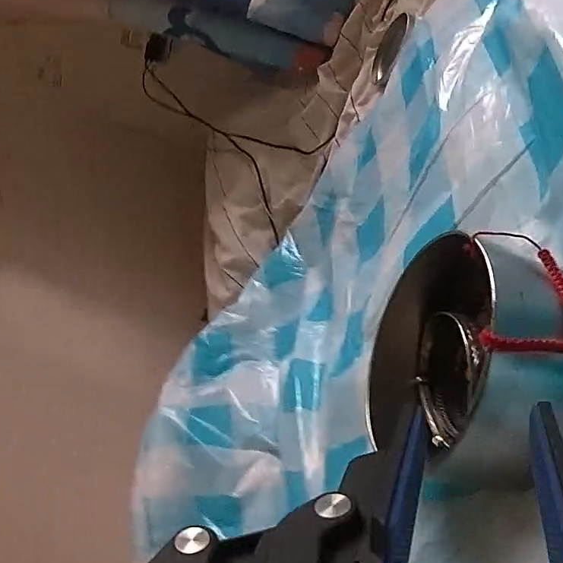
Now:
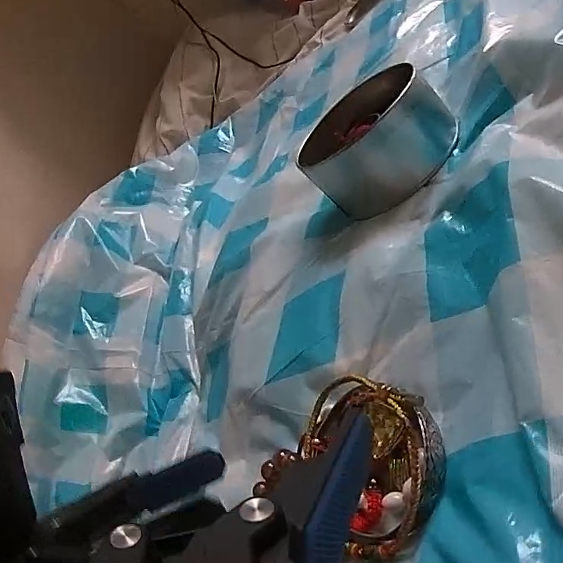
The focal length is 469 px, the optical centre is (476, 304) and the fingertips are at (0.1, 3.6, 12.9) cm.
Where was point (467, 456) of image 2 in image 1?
out of view
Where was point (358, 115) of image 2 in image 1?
[431, 296]
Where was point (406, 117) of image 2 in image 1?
[519, 356]
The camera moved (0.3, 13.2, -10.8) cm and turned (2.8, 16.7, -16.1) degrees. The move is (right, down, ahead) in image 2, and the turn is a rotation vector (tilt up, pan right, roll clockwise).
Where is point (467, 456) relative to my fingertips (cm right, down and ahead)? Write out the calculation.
Match in image 1: out of view, so can't triangulate
Depth by eye ≈ 15.0 cm
Right of the camera ≈ -0.3 cm
Down from the camera ≈ 5.1 cm
Offset = (right, down, depth) - fingertips = (-0.3, 5.1, 15.0) - (0.1, 3.6, 12.9) = (-0.4, 1.5, 2.1) cm
Would closing now pinch that exact spot? no
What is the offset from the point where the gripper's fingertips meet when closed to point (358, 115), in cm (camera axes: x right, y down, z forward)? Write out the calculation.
Match in image 1: (431, 296)
Lens distortion: too large to triangulate
Depth by eye ≈ 30.5 cm
Right of the camera ≈ -8.4 cm
Down from the camera ≈ -13.3 cm
Offset = (right, down, depth) - fingertips = (-8.4, -13.3, 30.5) - (0.1, 3.6, 12.9) = (-8.5, -16.9, 17.6) cm
Would closing now pinch that exact spot? no
